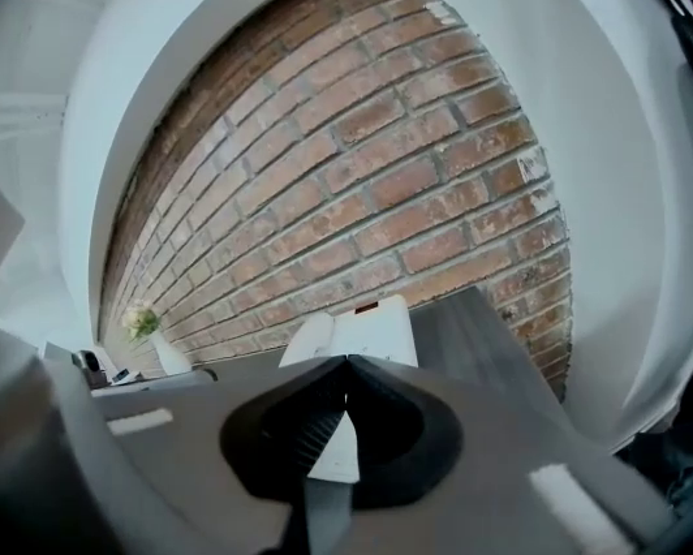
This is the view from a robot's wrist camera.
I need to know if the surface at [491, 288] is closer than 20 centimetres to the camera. no
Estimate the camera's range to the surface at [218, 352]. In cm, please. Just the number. 61
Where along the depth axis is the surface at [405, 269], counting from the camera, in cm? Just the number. 35
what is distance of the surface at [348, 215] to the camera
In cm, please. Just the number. 34
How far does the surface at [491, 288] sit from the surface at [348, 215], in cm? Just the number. 30
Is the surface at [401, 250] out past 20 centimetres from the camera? yes
